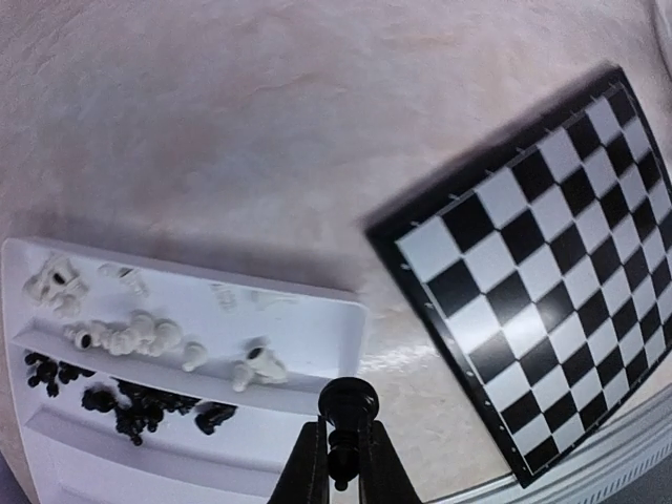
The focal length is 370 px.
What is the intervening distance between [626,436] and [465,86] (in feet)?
1.33

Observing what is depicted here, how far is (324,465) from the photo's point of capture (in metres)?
0.08

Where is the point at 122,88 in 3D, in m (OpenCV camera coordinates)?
(-0.156, -0.119, 0.221)

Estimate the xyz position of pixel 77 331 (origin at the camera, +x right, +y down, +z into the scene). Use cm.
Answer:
(-20.1, 6.1, 23.4)

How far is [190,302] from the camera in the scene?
23.9 centimetres

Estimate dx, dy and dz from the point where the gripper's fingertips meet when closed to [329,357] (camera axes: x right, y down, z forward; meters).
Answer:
(-0.007, 0.022, 0.157)

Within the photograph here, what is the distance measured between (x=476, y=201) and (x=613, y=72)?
191 mm

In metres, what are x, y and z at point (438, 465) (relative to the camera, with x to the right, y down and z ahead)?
(0.086, 0.180, 0.271)

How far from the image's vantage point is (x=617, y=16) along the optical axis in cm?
24.2

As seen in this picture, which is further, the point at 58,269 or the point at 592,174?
the point at 592,174

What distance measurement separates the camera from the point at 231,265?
0.791ft

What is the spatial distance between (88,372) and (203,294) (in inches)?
4.57

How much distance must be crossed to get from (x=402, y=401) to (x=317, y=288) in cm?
11.0

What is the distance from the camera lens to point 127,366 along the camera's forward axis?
22.5cm

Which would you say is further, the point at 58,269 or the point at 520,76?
the point at 520,76

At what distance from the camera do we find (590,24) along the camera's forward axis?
0.24 meters

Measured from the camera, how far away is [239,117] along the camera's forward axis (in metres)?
0.23

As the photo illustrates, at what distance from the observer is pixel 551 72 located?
24.3 centimetres

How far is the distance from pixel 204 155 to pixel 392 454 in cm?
21.7

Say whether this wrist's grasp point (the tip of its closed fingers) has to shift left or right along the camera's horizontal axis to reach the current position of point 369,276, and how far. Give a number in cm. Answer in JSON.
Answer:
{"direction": "right", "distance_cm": 2.0}

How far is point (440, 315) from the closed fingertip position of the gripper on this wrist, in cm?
16.1

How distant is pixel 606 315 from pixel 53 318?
1.483 ft

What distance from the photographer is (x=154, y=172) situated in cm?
23.0

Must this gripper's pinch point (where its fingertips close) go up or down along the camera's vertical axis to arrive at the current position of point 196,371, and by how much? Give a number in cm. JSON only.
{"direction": "down", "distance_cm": 3.4}
